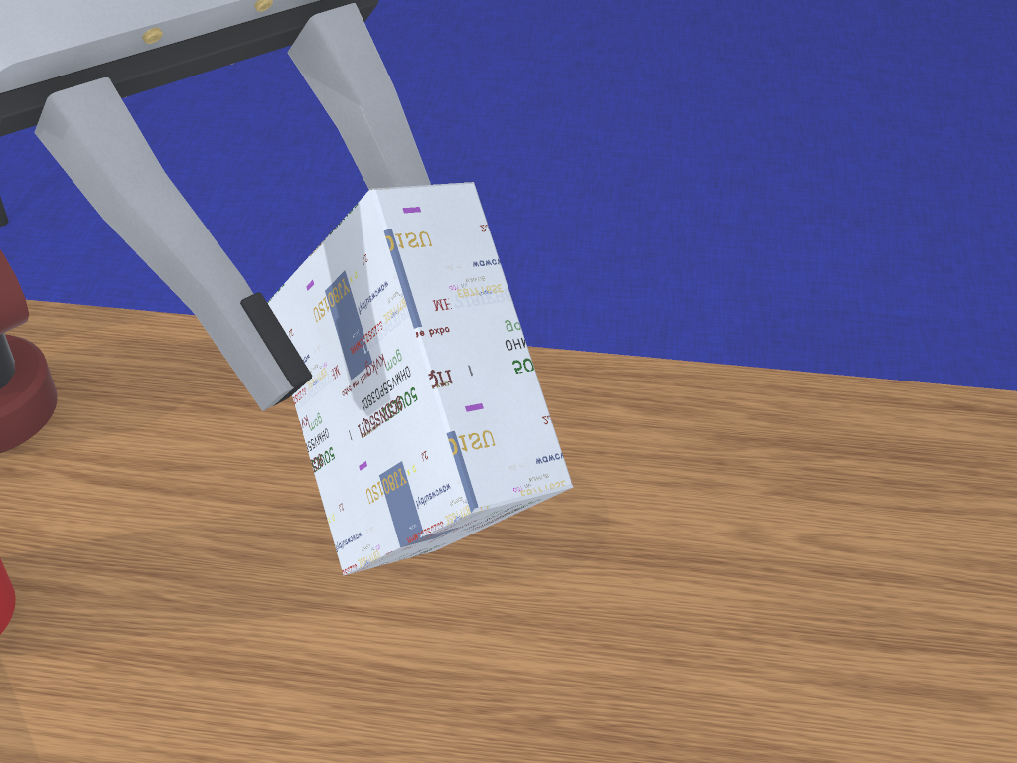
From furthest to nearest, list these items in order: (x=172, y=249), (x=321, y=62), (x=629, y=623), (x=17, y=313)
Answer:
(x=17, y=313), (x=629, y=623), (x=321, y=62), (x=172, y=249)

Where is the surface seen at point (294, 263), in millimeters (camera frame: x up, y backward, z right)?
(207, -2102, -376)

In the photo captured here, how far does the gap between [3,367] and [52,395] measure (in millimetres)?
40

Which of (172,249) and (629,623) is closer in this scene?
(172,249)

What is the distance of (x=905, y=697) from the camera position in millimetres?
637

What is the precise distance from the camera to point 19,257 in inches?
82.93

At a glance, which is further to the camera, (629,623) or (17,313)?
(17,313)

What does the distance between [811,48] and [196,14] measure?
259.9cm

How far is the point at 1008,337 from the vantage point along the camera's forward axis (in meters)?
1.977

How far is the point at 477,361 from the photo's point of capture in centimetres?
28.3

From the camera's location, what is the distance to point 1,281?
0.707 m

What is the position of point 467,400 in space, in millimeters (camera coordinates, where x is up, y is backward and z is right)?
(-4, -278, -10)

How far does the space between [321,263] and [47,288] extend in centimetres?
188.9

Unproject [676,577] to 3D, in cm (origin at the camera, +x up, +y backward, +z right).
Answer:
(-11.4, -69.3, 9.7)

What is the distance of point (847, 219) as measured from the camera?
87.26 inches

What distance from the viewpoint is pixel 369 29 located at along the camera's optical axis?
107.92 inches

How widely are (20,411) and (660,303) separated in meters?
1.410

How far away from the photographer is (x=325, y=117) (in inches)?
96.79

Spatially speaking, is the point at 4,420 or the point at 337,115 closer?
the point at 337,115

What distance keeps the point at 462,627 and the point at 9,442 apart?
1.040ft

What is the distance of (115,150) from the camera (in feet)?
0.934

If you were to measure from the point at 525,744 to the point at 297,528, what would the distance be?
7.74 inches

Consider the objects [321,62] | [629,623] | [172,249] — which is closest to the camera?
[172,249]
